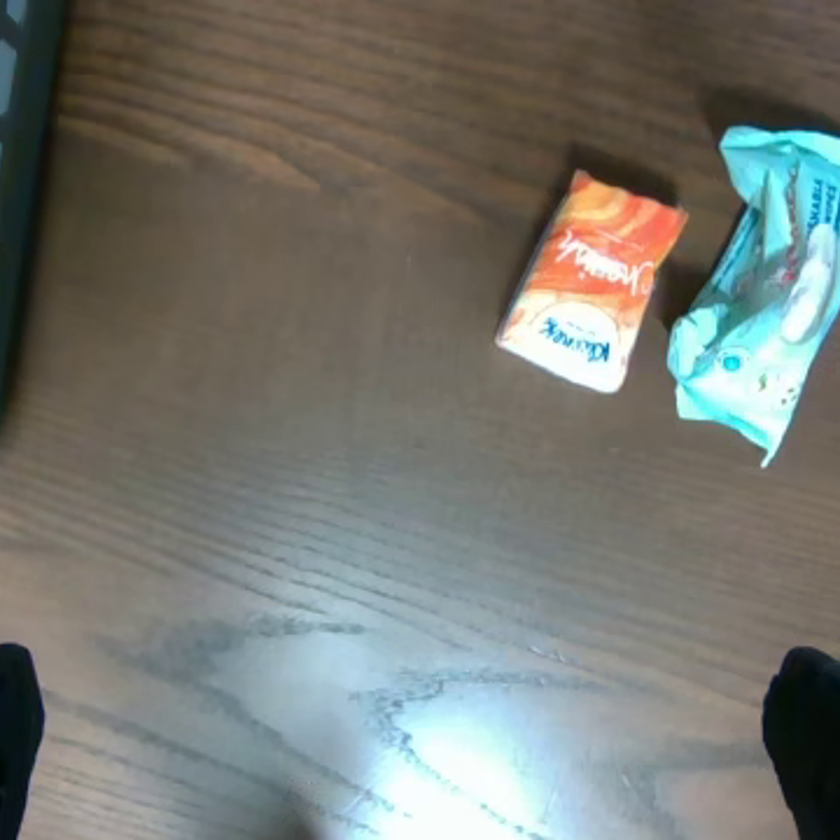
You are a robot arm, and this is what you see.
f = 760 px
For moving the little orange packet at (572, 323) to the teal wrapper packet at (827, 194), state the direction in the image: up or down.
up

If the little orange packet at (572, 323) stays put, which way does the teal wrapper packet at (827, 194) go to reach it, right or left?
left

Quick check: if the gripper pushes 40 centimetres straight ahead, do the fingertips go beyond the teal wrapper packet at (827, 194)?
Yep.

